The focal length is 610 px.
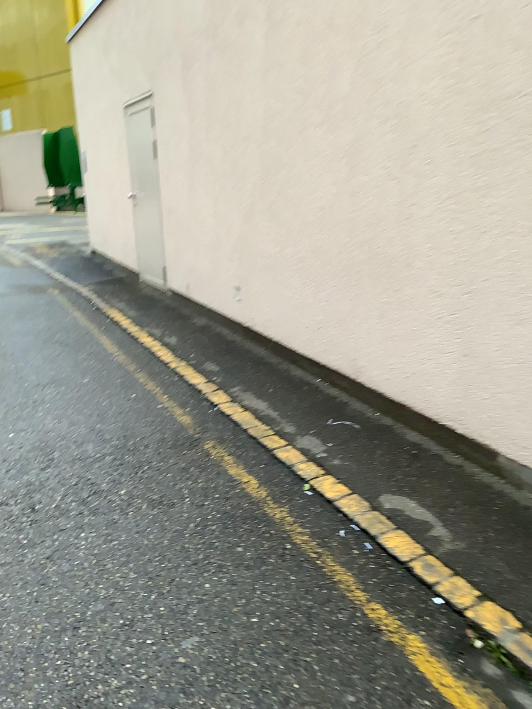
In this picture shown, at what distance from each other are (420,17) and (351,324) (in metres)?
1.66

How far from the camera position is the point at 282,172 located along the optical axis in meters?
4.16

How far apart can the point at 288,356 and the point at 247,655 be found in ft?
9.27

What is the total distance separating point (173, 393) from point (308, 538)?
5.97ft

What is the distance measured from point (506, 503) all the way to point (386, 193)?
1648 millimetres

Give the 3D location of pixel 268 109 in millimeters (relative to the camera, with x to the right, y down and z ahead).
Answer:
(15, -1704, 4214)

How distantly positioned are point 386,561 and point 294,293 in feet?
7.53

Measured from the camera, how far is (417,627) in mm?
2002

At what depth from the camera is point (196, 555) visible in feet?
7.71

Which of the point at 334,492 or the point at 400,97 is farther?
the point at 400,97

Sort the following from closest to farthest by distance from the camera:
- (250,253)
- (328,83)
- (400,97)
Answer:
(400,97) < (328,83) < (250,253)

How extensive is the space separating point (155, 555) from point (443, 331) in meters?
1.68

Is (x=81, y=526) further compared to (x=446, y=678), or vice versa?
(x=81, y=526)

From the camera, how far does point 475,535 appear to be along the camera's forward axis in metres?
2.39

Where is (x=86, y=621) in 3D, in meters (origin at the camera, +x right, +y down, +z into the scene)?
(-0.58, 0.86, 1.99)

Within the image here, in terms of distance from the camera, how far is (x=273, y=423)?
3.51 m

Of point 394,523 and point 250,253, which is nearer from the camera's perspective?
point 394,523

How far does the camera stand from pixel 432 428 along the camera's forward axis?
10.5 ft

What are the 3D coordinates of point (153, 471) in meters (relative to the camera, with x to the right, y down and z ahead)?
(-0.55, 0.57, 3.00)

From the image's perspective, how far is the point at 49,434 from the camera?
339cm

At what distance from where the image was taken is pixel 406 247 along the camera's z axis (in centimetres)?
313

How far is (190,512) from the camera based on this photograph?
2.65m

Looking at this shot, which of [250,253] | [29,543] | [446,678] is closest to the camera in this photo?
[446,678]
